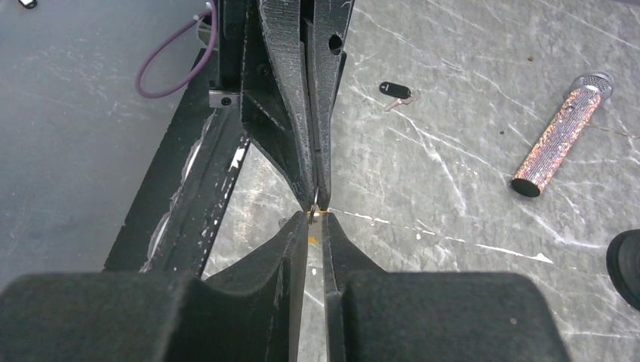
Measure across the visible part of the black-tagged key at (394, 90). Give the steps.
Actual span ~ 4.9 cm
Opposite edges: (380, 87), (410, 94)
Apparent span = sqrt((410 - 380)**2 + (94 - 87)**2) = 31 px
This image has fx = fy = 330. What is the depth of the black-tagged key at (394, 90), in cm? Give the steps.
Depth = focal length * actual span / apparent span = 330 * 4.9 / 31 = 52.2 cm
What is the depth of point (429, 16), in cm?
56.6
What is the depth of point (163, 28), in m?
0.535
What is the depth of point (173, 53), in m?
0.517
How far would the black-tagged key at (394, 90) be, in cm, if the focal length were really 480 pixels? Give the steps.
Depth = focal length * actual span / apparent span = 480 * 4.9 / 31 = 75.9 cm
